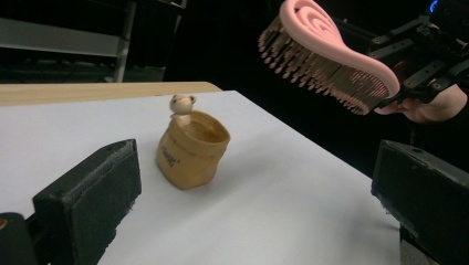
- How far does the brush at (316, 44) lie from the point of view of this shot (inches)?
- Roughly 4.6 inches.
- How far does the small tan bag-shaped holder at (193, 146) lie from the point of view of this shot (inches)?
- Roughly 10.7 inches.
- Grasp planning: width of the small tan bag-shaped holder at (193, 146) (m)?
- About 0.076 metres across.
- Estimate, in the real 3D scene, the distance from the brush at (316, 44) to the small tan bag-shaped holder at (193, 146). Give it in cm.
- The distance is about 18.6 centimetres.
